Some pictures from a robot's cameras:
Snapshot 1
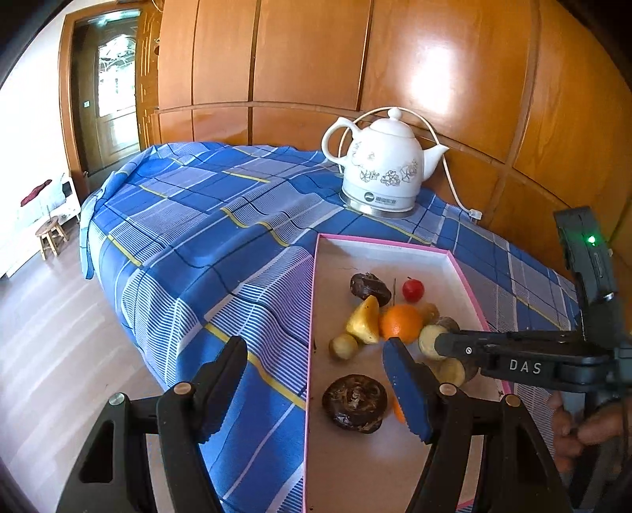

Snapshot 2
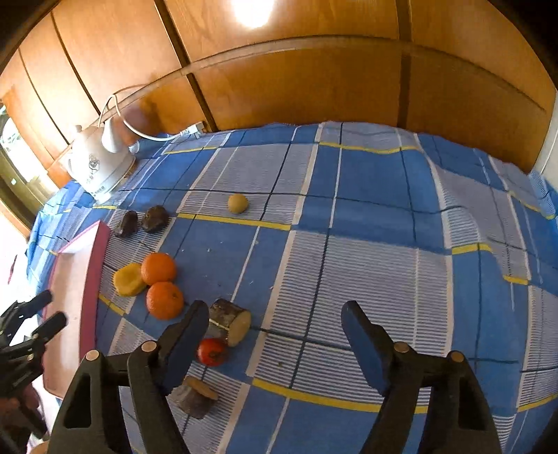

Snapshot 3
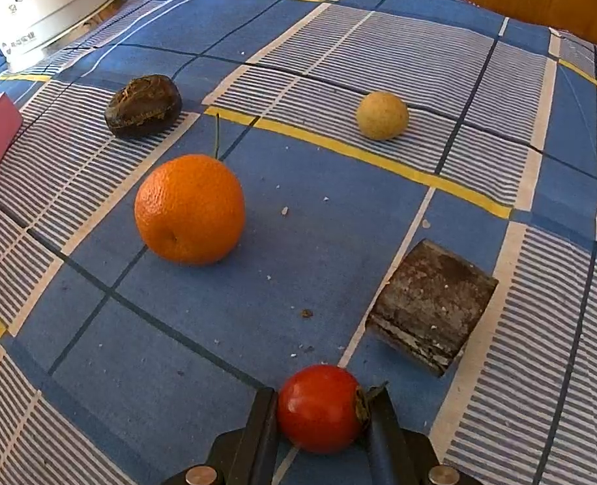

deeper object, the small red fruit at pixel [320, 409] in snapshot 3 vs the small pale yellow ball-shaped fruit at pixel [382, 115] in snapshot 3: the small pale yellow ball-shaped fruit
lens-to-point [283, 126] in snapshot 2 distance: 0.374m
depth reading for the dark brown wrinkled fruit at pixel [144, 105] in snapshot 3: 0.188m
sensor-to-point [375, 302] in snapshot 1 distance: 0.218m
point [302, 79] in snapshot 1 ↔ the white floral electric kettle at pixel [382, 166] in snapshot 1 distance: 0.413m
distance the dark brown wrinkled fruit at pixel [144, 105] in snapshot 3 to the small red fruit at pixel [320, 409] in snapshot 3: 0.169m
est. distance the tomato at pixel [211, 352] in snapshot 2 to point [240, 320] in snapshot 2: 0.042m
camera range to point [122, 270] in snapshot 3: 0.154m
